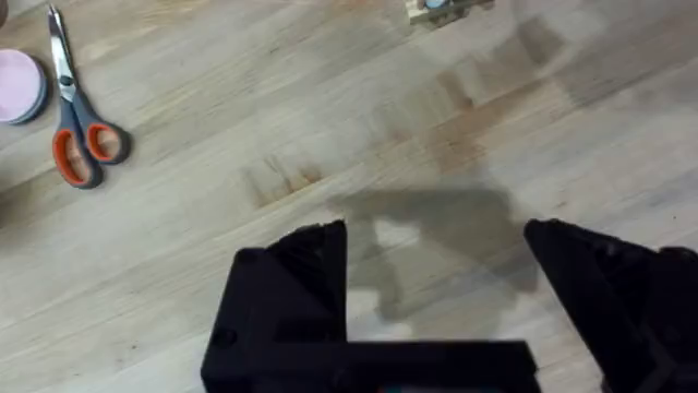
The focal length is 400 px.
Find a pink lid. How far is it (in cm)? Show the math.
Pixel: (16, 85)
Endpoints: (25, 52), (25, 122)
Apparent size = 122 - 52 = 70 px
Physical size ~ 7.5 cm
Distance = focal length * physical size / apparent size = 400 * 7.5 / 70 = 42.9 cm
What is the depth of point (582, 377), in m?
0.363
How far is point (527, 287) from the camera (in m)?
0.374
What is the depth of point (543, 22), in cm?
39.2
